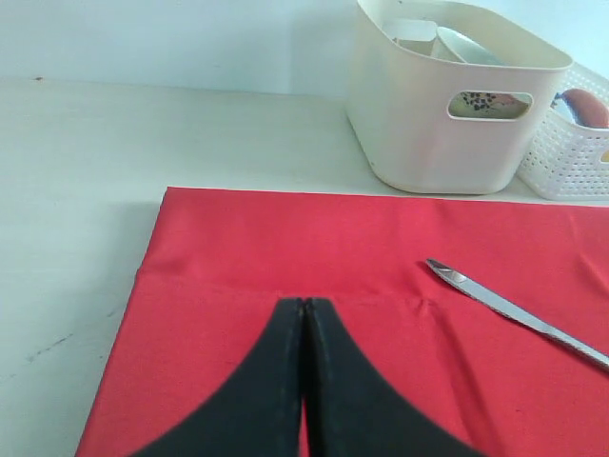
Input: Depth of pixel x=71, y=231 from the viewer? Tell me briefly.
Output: Approximately 395 millimeters.
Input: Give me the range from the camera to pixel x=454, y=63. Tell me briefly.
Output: Maybe 396 millimeters.
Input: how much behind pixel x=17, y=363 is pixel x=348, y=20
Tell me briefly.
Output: By about 327 millimeters.
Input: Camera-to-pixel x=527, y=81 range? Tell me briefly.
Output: Close to 415 millimeters.
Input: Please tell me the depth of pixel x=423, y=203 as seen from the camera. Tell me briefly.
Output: Somewhere near 447 millimeters.
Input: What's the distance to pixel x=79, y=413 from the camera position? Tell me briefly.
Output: 272 millimeters.
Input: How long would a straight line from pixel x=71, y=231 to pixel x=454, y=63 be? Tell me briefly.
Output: Approximately 350 millimeters.
